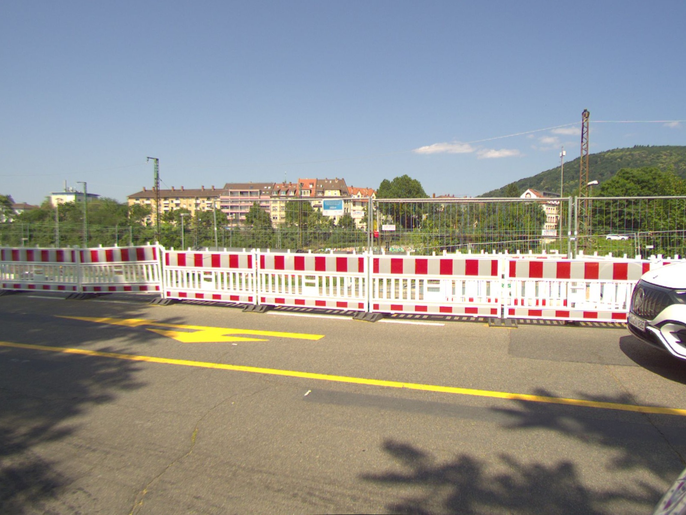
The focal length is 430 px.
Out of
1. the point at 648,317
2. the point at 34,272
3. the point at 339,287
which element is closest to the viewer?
the point at 648,317

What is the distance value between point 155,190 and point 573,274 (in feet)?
182

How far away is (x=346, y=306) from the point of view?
730 centimetres

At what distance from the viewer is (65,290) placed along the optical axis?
31.0 ft

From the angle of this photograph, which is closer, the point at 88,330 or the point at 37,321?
the point at 88,330

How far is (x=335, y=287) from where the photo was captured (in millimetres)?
10256

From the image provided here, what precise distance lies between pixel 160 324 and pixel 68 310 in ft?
8.29

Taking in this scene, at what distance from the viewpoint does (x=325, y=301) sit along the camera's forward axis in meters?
7.42

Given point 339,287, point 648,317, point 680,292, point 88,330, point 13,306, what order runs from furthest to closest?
point 339,287 > point 13,306 > point 88,330 > point 648,317 > point 680,292

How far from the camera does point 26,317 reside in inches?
296

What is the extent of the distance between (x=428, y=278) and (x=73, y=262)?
7.54 metres

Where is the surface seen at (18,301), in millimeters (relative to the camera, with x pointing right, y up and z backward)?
(-6682, -871, -9113)

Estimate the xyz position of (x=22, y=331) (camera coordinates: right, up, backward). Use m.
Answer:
(-4.73, -1.06, -6.53)

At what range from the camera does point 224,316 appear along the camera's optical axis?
749cm

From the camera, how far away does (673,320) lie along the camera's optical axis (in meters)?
4.07

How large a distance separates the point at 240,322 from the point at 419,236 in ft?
72.2

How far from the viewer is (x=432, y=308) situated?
6.85 m

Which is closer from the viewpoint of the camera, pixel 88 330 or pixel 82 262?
pixel 88 330

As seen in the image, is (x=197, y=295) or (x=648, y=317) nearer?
(x=648, y=317)

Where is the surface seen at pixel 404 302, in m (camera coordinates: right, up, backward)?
(1.08, -0.76, -7.37)

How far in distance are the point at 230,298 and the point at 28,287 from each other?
5.09 metres

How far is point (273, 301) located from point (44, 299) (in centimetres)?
526

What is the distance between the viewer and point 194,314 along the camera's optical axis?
24.9 ft
